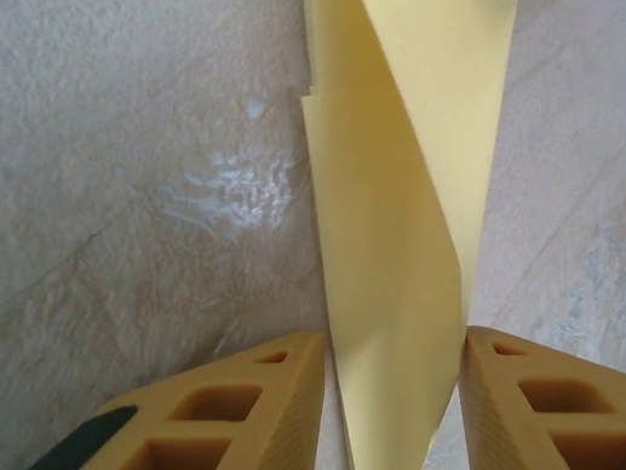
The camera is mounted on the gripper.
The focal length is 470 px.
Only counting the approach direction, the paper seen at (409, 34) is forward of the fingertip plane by 3.0cm.
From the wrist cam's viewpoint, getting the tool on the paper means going up.
